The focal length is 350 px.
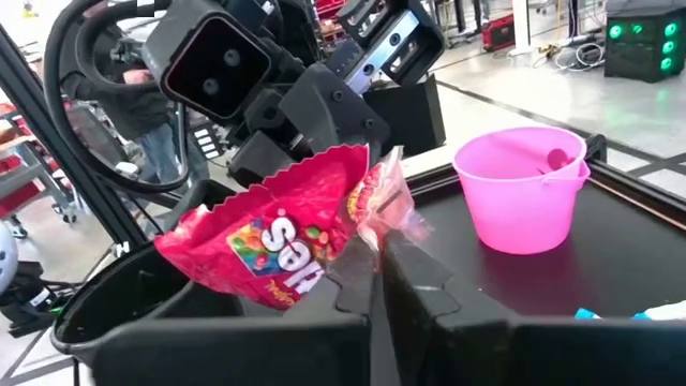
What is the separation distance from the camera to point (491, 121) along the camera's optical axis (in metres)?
2.926

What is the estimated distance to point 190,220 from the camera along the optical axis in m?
0.113

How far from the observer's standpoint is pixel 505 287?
395mm

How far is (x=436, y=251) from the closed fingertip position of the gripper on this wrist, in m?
0.401

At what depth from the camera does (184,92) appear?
169 millimetres

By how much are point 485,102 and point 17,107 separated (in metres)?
3.516

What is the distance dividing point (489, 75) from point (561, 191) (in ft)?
13.904

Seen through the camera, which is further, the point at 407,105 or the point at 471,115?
the point at 471,115

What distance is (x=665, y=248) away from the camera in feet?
1.236

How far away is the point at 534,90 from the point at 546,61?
92.6 cm

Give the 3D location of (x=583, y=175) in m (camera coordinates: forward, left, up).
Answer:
(0.386, -0.270, 0.016)

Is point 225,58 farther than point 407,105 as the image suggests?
No

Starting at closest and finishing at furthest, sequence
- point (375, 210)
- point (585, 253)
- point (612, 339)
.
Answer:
1. point (612, 339)
2. point (375, 210)
3. point (585, 253)

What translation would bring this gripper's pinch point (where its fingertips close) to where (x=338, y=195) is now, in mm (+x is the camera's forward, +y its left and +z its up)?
(3, 12, 17)

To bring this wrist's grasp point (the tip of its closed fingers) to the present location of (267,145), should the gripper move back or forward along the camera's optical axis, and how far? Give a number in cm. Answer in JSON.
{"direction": "forward", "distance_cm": 6.2}

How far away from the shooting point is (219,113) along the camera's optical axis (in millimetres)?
186

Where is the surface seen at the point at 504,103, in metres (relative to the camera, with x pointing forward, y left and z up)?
(3.198, -1.494, 0.792)

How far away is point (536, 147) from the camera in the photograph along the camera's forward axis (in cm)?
46.8

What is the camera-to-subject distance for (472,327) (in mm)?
52

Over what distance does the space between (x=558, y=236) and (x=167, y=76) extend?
443mm

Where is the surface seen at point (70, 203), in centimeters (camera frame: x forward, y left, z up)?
(329.4, 259.5, -13.2)

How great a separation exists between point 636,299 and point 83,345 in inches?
20.69

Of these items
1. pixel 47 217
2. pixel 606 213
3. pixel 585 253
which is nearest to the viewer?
pixel 585 253

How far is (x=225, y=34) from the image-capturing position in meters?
0.165

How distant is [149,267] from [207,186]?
1.178 ft

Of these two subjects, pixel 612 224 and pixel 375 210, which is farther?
pixel 612 224

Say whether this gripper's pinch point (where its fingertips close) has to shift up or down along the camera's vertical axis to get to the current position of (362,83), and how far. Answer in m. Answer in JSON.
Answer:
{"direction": "up", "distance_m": 0.075}
